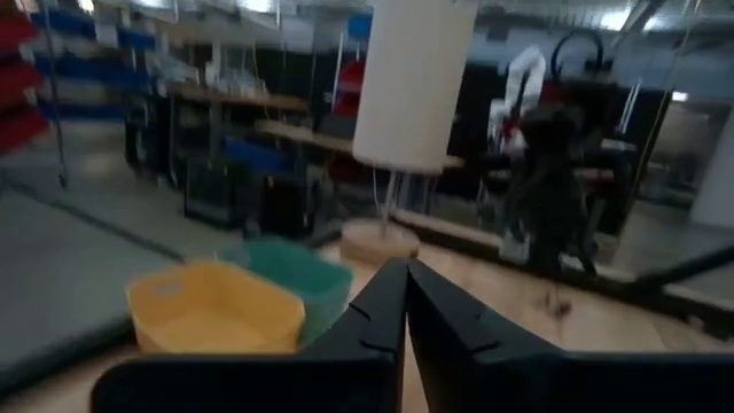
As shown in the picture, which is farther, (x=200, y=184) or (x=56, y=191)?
(x=56, y=191)

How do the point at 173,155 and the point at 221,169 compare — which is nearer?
the point at 221,169

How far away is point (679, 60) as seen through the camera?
3292 millimetres

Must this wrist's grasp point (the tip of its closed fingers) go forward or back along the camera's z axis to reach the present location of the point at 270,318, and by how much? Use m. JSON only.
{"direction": "forward", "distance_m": 0.271}

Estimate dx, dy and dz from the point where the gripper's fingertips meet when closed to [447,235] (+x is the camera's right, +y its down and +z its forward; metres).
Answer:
(0.156, 0.035, 0.680)

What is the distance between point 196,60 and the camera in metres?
4.06

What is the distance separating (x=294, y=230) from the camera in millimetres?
2665

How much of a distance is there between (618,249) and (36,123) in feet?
18.47

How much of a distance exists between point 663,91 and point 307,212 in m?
3.36

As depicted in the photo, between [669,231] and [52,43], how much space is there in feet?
20.51

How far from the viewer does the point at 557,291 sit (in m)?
0.63

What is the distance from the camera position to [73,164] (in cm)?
377.4

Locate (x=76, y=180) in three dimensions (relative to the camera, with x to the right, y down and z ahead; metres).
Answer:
(-2.807, -0.281, 3.516)

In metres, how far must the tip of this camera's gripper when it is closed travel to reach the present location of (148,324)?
0.36

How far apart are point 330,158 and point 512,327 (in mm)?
3708

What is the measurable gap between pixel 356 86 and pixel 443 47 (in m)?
3.24

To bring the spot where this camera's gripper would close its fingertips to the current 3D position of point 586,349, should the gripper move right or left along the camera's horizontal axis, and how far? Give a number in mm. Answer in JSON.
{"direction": "right", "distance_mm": 269}

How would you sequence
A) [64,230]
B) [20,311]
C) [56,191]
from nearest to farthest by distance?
1. [20,311]
2. [64,230]
3. [56,191]

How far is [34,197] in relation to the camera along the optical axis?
9.780ft

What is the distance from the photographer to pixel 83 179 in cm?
357.9

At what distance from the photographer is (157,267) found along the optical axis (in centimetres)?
217.5

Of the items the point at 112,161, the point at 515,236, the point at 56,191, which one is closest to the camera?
the point at 515,236

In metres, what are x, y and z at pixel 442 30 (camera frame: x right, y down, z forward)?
(0.107, -0.264, 0.542)

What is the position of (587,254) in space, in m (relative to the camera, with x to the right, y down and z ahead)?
(0.400, 0.081, 0.675)

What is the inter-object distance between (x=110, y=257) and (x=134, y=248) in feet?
0.56

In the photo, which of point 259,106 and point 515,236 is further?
point 259,106

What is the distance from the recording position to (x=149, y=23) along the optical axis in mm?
3792
